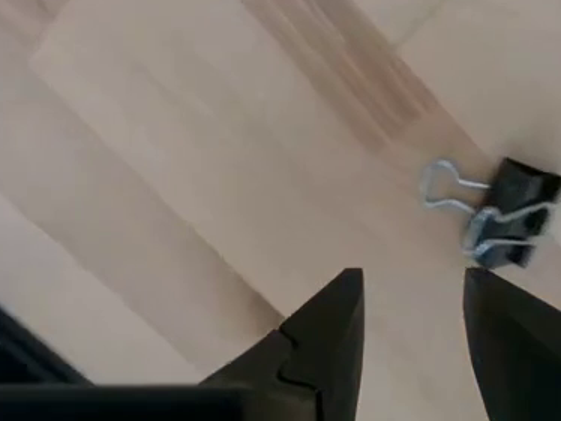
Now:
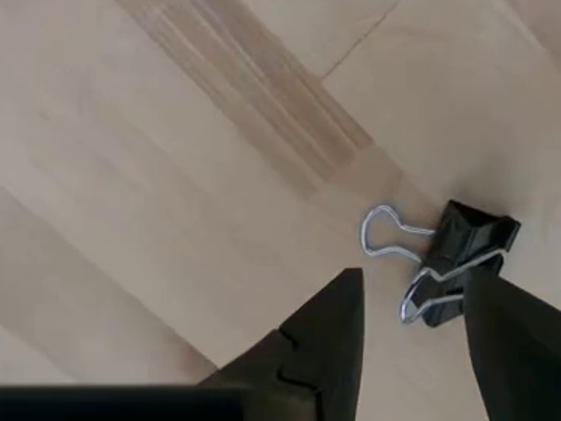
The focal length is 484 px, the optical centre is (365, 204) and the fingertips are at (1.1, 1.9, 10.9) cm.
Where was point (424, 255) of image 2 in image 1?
[478, 206]
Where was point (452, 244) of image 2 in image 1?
[506, 195]
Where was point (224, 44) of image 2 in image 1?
[310, 12]
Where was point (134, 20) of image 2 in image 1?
out of view
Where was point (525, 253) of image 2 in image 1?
out of view
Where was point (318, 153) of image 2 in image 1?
[388, 113]
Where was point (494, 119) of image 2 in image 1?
[548, 85]
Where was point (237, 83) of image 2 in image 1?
[320, 48]
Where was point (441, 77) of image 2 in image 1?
[503, 47]
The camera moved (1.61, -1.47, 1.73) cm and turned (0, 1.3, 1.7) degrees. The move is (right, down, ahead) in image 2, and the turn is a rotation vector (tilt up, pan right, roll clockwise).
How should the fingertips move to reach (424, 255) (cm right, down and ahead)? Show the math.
Match in image 1: (478, 206)
Lens distortion: small
With the camera's turn undone = (478, 206) rotated by (0, -1.3, -1.7) degrees = (466, 203)
Parallax in y = 203 - 255 = -52 px
Pixels from centre = 203 - 204 = -1 px
Depth = (focal length * move down - pixels from centre * move ahead) / parallax = (484 * (-1.47) - (-1) * 1.73) / (-52) = (-711.48 - (-1.73)) / (-52) = -709.75 / (-52) = 13.6 cm
Right of the camera = (x - centre x) * depth / focal length = (424 - 365) * 13.6 / 484 = 1.7 cm
Down from the camera = (y - centre y) * depth / focal length = (255 - 204) * 13.6 / 484 = 1.4 cm
Offset = (right, down, depth) - fingertips = (1.7, 1.4, 13.6) - (1.1, 1.9, 10.9) = (0.6, -0.5, 2.7) cm
Would closing now pinch that exact spot? no
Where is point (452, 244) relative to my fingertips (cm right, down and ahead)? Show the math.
Match in image 1: (506, 195)
Lens distortion: small
With the camera's turn undone = (506, 195) rotated by (0, -1.3, -1.7) degrees = (494, 191)
Parallax in y = 191 - 244 = -53 px
Pixels from centre = 191 - 204 = -13 px
Depth = (focal length * move down - pixels from centre * move ahead) / parallax = (484 * (-1.47) - (-13) * 1.73) / (-53) = (-711.48 - (-22.49)) / (-53) = -688.99 / (-53) = 13.0 cm
Right of the camera = (x - centre x) * depth / focal length = (452 - 365) * 13.0 / 484 = 2.3 cm
Down from the camera = (y - centre y) * depth / focal length = (244 - 204) * 13.0 / 484 = 1.1 cm
Offset = (right, down, depth) - fingertips = (2.3, 1.1, 13.0) - (1.1, 1.9, 10.9) = (1.2, -0.8, 2.1) cm
Would closing now pinch that exact spot? no
